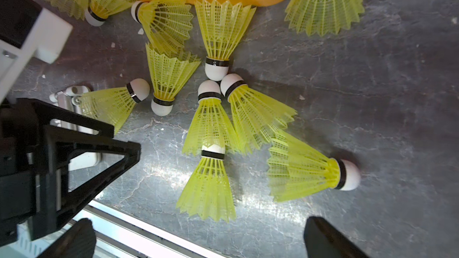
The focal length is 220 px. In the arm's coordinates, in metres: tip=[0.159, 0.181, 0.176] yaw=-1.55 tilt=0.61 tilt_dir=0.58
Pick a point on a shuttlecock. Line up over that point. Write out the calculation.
Shuttlecock: at (324, 7)
Where the gripper would land: (250, 160)
Gap right in the image ≈ 0.071 m
Gap up in the image ≈ 0.141 m
Image right, in the arm's axes = (cos(yaw), sin(yaw)) = (cos(-1.55), sin(-1.55)) = (0.021, -1.000)
Image up, in the arm's axes = (-sin(yaw), cos(yaw)) = (1.000, 0.021)
Move = gap right × image right + gap up × image up = 0.071 × (0.021, -1.000) + 0.141 × (1.000, 0.021) = (0.142, -0.068) m
Goal = tip + move = (0.159, 0.181) + (0.142, -0.068) = (0.301, 0.113) m
Length of the move = √(0.142² + (-0.068)²) = 0.157 m
Lined up before the move (within 0.02 m)? 0.157 ≥ 0.02, so no
